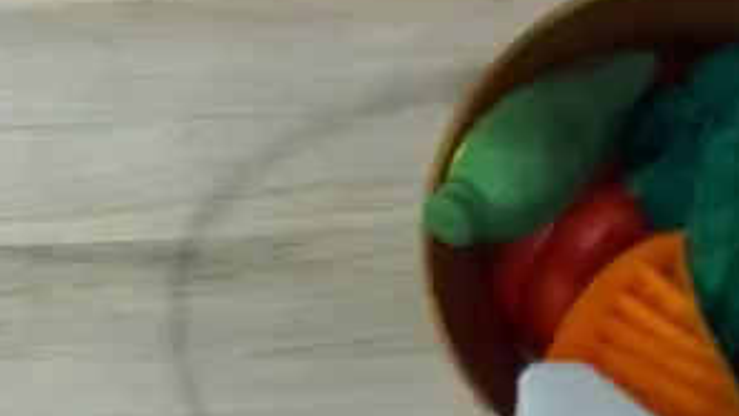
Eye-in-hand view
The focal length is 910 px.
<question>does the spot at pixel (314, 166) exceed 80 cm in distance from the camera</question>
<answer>no</answer>
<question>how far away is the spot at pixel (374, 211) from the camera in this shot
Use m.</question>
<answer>around 0.371 m</answer>
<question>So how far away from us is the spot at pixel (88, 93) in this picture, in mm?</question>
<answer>around 416 mm</answer>
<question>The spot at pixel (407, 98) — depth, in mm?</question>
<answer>around 378 mm</answer>
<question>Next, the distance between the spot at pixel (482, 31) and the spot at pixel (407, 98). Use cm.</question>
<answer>around 4.1 cm</answer>
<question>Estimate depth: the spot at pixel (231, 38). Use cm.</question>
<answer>around 40.4 cm</answer>
